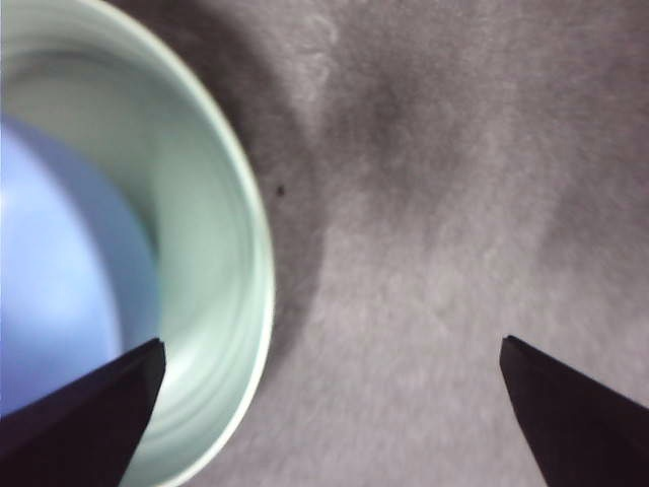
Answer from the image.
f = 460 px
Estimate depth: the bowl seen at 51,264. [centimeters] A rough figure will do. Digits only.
19
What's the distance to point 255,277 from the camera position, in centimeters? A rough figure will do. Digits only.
17
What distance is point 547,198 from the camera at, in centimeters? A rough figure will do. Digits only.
15
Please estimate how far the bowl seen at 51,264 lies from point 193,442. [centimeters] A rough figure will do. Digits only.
9
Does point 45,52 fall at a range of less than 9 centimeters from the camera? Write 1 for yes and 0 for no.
0
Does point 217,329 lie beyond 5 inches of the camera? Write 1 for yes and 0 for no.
1
